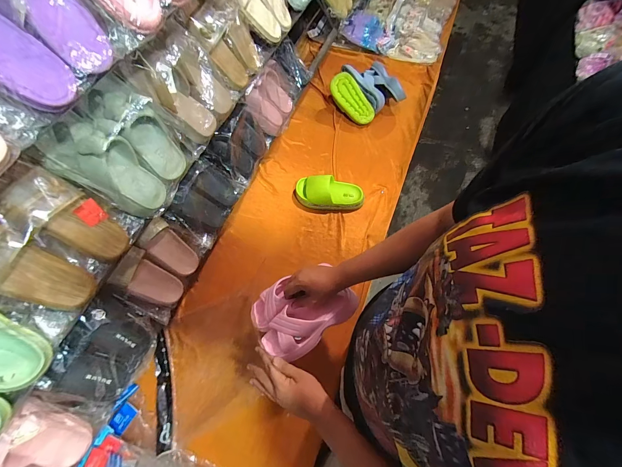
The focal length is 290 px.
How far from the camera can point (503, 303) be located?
0.658 feet

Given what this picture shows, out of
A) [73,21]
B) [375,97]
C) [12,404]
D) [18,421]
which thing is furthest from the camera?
[375,97]

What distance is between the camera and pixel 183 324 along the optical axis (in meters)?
0.828

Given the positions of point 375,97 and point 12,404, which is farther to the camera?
point 375,97

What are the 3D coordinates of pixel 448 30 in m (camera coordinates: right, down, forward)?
(0.661, -0.971, 1.370)

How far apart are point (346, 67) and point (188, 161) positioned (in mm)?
857

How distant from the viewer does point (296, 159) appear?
1.085 metres

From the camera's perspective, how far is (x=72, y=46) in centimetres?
39.2

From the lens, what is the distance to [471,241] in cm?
24.5

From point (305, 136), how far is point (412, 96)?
0.479m

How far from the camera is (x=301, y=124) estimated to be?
1162 mm

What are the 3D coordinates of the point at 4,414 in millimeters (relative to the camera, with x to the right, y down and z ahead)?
(-460, 272, 428)

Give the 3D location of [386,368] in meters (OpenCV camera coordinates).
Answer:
(0.083, 0.148, 0.314)

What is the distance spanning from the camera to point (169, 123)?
1.938ft

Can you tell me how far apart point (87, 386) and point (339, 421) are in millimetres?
526

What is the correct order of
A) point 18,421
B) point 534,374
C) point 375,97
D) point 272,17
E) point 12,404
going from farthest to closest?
point 375,97 → point 272,17 → point 18,421 → point 12,404 → point 534,374

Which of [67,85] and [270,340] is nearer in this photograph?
[67,85]

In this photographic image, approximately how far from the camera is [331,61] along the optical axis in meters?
1.366

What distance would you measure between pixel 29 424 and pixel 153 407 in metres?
0.254

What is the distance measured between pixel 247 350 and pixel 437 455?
2.107ft

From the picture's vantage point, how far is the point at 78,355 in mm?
562

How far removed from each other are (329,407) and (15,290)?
1.783 ft

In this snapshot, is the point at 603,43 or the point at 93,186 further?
the point at 603,43
